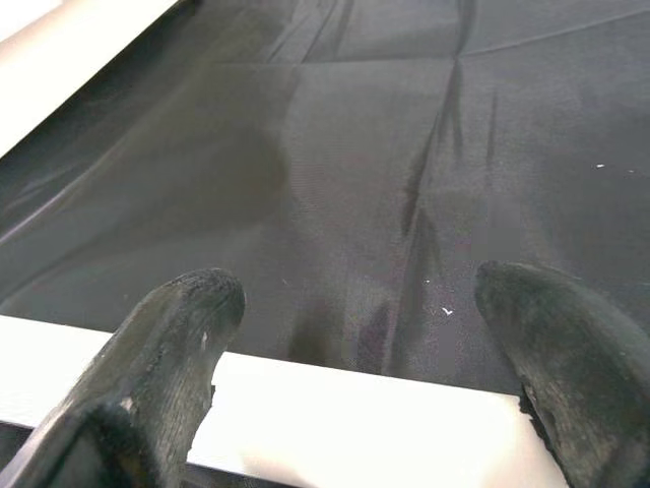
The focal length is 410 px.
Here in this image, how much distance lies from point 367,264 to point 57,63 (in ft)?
1.042

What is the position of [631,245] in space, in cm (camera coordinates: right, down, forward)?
(10.8, 0.3, 14.3)

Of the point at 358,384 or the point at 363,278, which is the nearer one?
the point at 358,384

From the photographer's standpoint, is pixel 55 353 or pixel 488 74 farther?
pixel 488 74

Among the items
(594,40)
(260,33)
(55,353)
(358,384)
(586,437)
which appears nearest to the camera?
(586,437)

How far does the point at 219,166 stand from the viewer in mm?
241

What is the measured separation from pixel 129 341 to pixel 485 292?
0.077 metres

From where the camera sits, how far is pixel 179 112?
0.301m

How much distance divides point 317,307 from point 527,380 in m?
0.092

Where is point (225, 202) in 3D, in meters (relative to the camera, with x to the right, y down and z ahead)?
(-0.053, -0.018, 0.217)

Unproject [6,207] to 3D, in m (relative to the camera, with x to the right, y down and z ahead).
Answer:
(-0.217, -0.019, 0.277)

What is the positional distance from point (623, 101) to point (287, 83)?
193 millimetres

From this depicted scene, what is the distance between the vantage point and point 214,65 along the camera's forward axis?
335 mm

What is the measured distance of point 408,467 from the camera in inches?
4.01

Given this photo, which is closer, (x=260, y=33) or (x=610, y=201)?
(x=610, y=201)

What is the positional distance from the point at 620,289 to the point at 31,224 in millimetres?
308

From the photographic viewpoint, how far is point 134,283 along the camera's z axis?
19.6cm

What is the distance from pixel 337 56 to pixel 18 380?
0.258 metres

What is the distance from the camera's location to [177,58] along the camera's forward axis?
14.39 inches

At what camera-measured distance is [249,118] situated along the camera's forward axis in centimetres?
26.6

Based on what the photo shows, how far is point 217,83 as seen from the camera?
313 millimetres

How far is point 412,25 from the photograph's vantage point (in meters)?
0.280

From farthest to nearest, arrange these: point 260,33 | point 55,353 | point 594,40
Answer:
point 260,33 > point 594,40 > point 55,353
